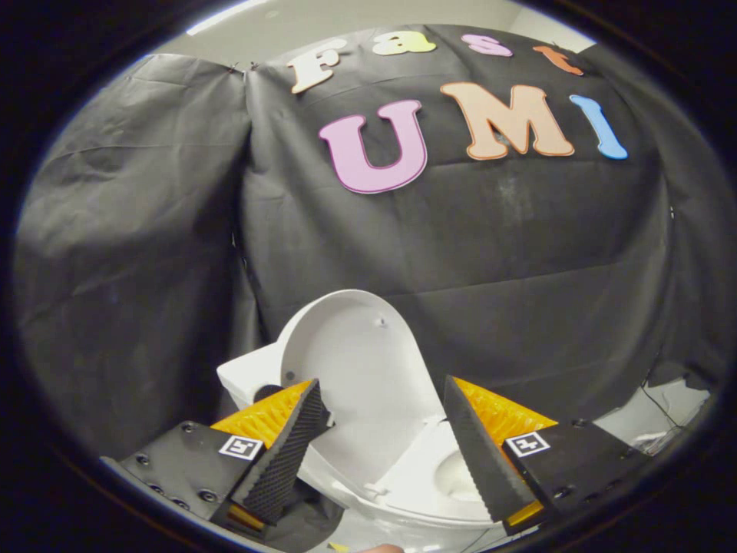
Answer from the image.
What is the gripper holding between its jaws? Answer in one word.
Nothing

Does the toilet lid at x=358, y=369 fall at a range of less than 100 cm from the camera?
yes

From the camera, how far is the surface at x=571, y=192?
Around 49.3 cm.

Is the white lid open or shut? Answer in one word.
Open

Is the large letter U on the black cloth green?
No, it is purple.

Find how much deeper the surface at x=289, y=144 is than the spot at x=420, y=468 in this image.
Close to 34.9 cm.

